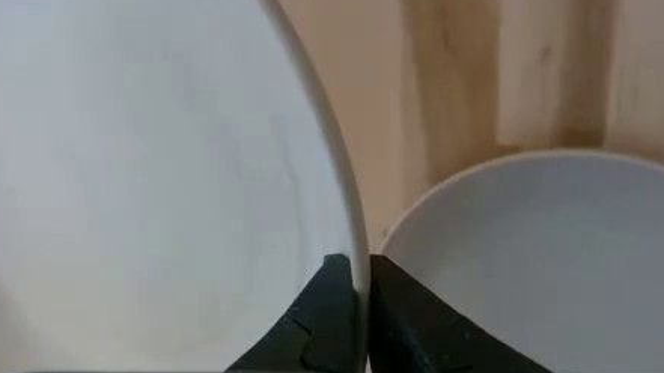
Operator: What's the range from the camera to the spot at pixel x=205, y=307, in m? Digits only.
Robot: 0.134
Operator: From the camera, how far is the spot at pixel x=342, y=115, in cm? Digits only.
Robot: 24.9
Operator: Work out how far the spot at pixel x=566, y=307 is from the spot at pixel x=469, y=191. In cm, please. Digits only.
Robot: 7.7
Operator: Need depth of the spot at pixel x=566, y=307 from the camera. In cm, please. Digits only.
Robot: 24.0
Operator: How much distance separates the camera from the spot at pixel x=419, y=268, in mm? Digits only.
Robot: 256
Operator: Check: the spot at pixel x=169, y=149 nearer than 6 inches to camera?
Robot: Yes.
